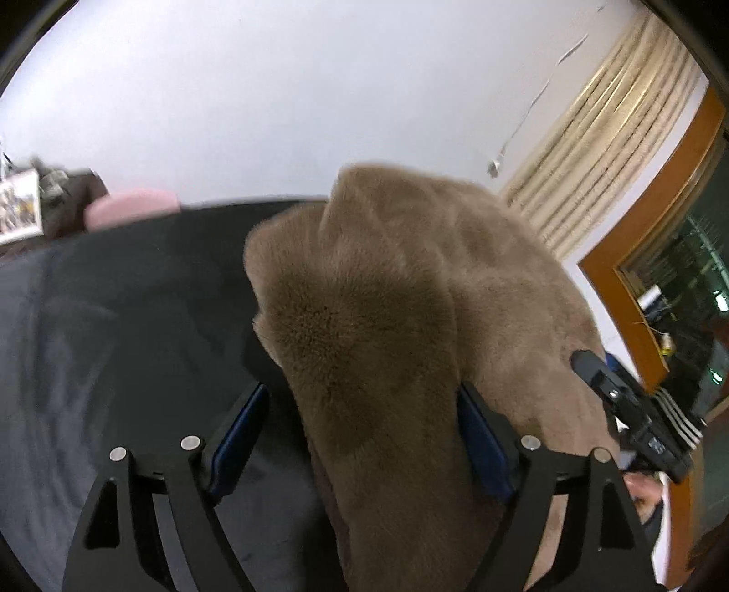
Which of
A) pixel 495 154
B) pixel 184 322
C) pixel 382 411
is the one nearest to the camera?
pixel 382 411

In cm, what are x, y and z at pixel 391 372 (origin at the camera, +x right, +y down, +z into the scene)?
(1.1, 2.1, 9.3)

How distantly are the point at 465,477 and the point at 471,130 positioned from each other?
0.971m

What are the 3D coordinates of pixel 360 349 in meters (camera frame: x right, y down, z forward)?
(0.000, 0.013, 0.094)

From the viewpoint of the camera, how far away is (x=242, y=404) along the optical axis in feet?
0.275

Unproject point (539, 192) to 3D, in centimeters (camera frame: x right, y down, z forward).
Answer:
(62.0, -40.2, 76.0)

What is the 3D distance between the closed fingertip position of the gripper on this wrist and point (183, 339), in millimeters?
101

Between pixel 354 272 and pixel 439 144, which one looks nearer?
pixel 354 272

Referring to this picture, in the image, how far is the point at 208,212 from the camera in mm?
197

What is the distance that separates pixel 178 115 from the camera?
457 mm

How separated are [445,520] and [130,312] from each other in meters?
0.189

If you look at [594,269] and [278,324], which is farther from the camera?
[594,269]

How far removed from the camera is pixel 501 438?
6.9cm

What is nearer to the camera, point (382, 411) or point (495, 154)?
point (382, 411)

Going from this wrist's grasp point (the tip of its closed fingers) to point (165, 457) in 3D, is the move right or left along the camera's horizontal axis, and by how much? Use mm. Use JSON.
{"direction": "left", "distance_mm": 52}

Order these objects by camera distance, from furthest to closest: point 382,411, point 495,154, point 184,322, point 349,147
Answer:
point 495,154, point 349,147, point 184,322, point 382,411

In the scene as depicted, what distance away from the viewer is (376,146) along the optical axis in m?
0.728

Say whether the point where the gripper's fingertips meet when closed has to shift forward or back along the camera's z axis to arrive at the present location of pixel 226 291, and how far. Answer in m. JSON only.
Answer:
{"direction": "forward", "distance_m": 0.035}

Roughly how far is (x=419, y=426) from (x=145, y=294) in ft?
0.557

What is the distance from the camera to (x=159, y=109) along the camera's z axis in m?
0.416

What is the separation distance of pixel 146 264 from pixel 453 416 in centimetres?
20.1

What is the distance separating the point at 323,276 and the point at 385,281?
0.074ft

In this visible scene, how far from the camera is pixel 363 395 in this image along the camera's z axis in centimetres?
8.9

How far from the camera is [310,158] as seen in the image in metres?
0.705

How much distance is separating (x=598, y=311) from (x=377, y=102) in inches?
42.02

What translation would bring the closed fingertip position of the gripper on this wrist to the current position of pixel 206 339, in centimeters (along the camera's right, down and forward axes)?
(-8.7, -1.8, 1.2)

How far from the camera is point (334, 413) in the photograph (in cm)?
8.7
